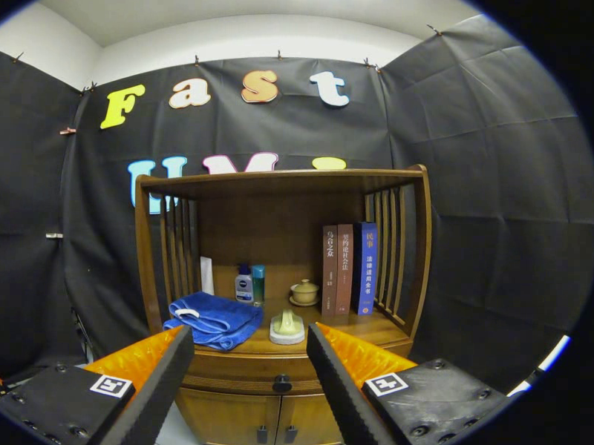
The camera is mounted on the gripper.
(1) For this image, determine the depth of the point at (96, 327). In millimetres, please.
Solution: It's 929 millimetres away.
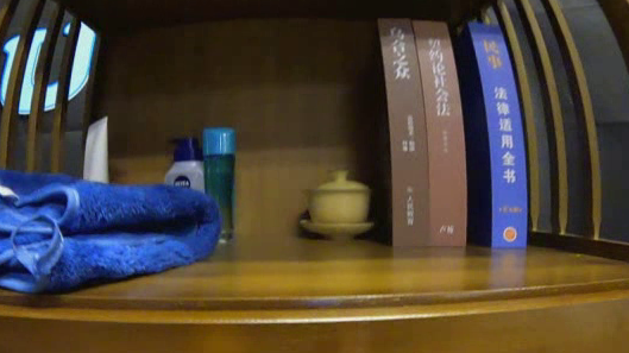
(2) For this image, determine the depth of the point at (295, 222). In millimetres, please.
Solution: It's 515 millimetres away.
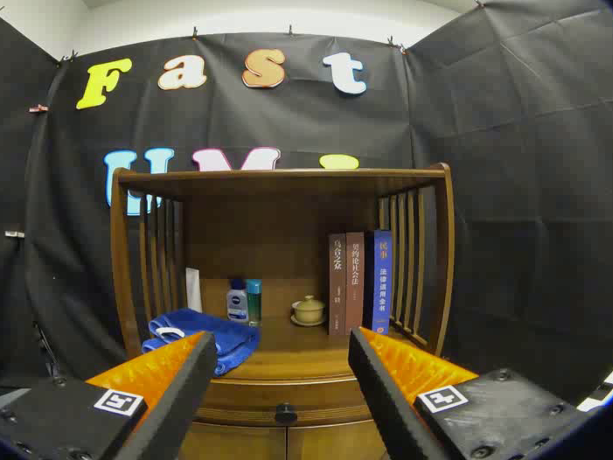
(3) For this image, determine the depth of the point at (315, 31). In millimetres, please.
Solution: It's 1257 millimetres away.
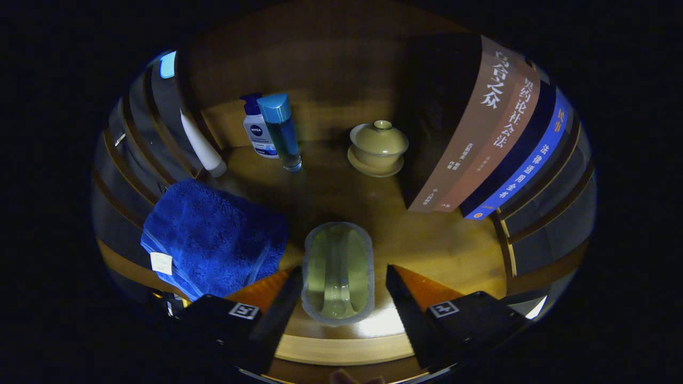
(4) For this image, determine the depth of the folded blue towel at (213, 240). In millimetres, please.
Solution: It's 138 millimetres away.
